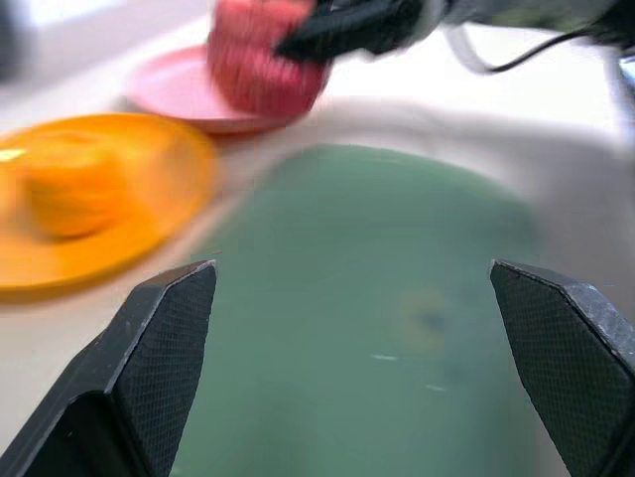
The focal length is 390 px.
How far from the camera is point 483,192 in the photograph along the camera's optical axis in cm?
29.8

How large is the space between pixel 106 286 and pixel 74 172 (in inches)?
2.84

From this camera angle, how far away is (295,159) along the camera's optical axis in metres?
0.33

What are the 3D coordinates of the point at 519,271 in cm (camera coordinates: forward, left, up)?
(8.8, -4.6, -0.7)

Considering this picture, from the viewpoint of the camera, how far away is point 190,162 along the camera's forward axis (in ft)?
1.02

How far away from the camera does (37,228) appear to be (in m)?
0.27

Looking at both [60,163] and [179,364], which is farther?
[60,163]

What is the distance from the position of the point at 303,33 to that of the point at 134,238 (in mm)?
168

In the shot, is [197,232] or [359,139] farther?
[359,139]

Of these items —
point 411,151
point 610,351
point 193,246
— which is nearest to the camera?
point 610,351

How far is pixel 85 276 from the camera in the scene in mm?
228

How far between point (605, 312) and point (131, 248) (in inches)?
9.81

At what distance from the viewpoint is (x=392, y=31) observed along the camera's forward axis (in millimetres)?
238

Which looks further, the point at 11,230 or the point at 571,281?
the point at 11,230

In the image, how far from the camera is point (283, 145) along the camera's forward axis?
0.35 m

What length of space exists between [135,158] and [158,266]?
130mm

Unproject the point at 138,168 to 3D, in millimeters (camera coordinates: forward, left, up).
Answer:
(319, 146, 59)

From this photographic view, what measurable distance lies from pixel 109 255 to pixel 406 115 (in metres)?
0.30

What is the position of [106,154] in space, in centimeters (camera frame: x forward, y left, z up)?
(25.2, 13.7, 5.6)

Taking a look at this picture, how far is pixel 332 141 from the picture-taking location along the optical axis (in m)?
0.35

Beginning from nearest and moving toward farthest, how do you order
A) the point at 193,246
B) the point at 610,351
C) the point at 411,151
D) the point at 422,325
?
the point at 610,351 → the point at 422,325 → the point at 193,246 → the point at 411,151

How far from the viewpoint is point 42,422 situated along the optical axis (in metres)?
0.05

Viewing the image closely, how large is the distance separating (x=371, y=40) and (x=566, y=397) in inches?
8.72
